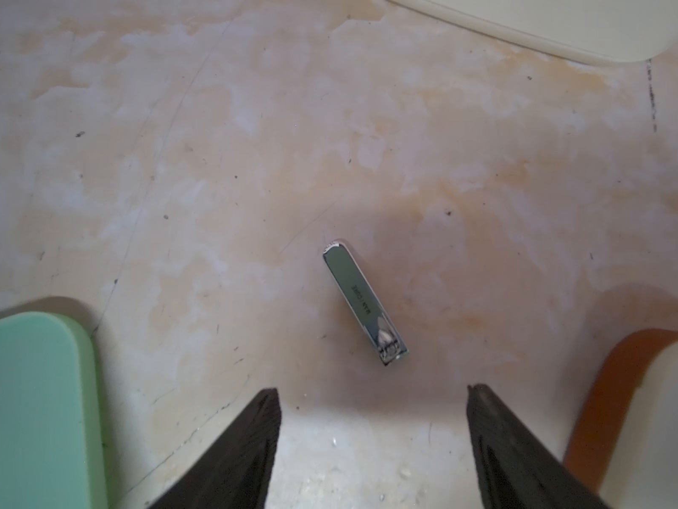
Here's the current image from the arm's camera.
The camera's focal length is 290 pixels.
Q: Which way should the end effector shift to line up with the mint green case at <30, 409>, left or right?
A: left
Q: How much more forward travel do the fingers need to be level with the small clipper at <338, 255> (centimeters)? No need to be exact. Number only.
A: 6
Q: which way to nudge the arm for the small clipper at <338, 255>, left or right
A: left
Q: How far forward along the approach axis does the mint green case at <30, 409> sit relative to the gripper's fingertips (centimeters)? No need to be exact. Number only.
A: 2
